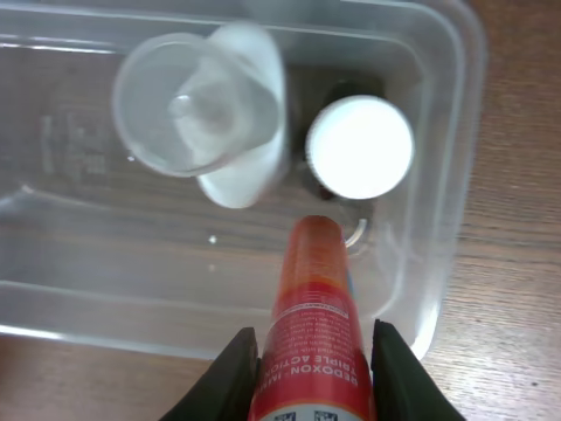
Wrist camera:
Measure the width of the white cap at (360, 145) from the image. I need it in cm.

about 3.1 cm

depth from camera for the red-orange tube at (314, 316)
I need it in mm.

about 95 mm

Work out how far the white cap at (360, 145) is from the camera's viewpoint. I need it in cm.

about 10.8 cm

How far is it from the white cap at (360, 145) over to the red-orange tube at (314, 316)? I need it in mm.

about 49 mm

